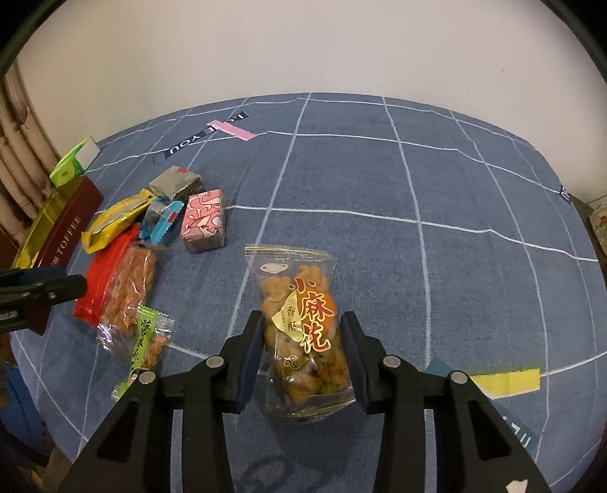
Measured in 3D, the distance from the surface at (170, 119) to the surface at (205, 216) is 38.4 centimetres.
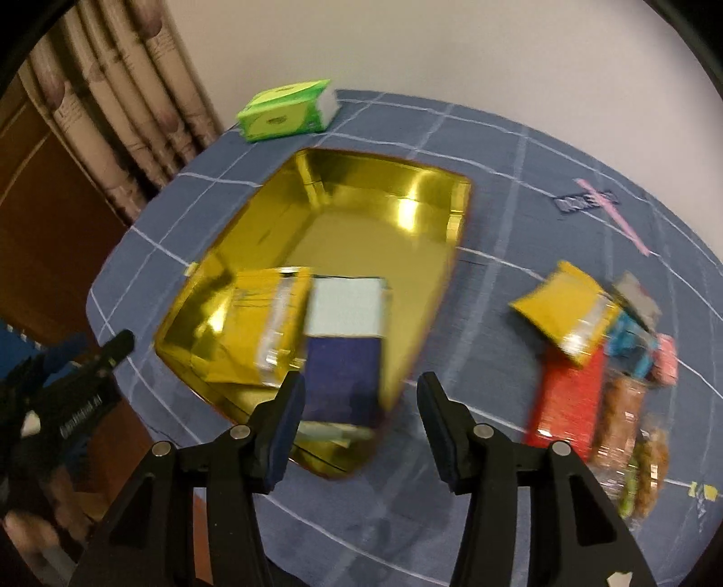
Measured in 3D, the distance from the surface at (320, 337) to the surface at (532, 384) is 15.7 centimetres.
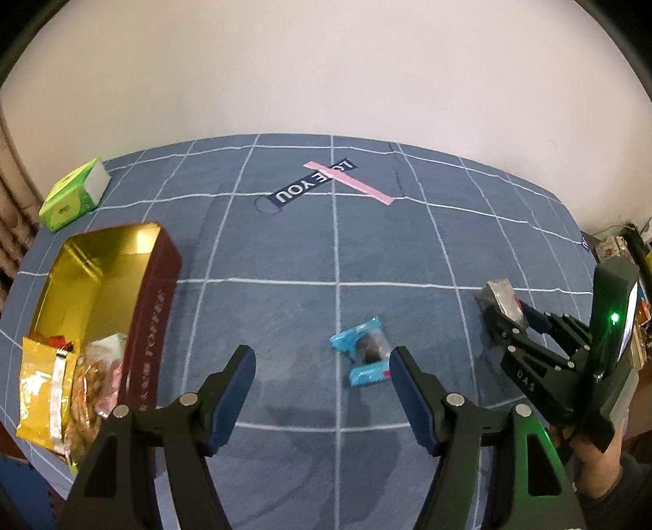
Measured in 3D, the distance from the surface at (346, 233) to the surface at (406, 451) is 21.3 centimetres.
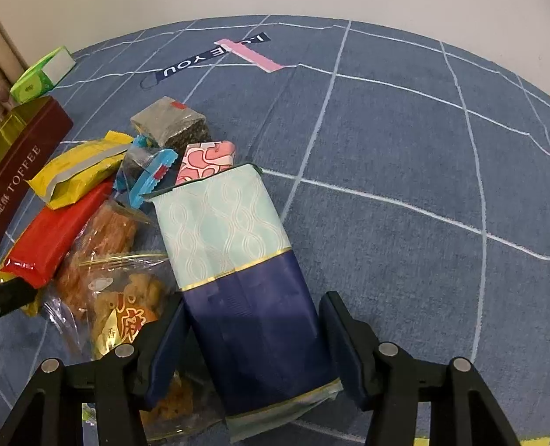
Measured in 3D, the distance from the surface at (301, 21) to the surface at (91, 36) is 51.4 centimetres.
